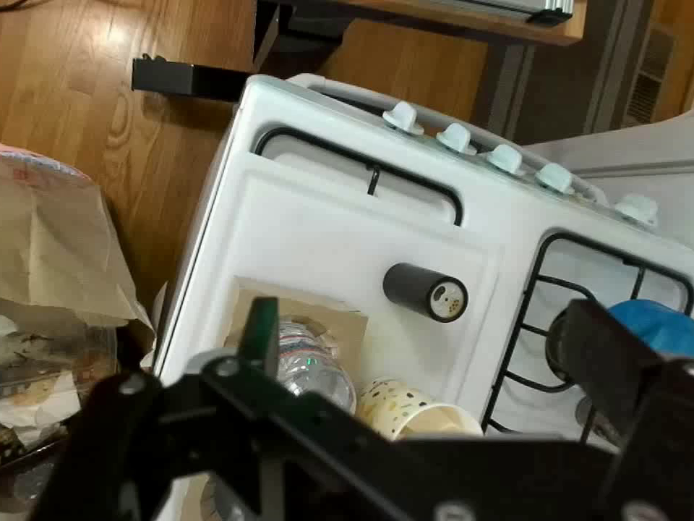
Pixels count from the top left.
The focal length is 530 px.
Operator: What's the distance between the point at x=152, y=188 and the paper bag seen at x=19, y=231 in inches? Just the number.
Robot: 31.9
Operator: Say the depth of the paper bag seen at x=19, y=231. Give it in inches. Just the number.
Robot: 22.5
Operator: Looking at this photo, what's the depth of the point at x=78, y=149 in inches? Just the number.
Robot: 50.9
Operator: Based on this photo, what's the distance between the point at x=621, y=247 and the point at x=167, y=44 in inches? Just the number.
Robot: 45.7
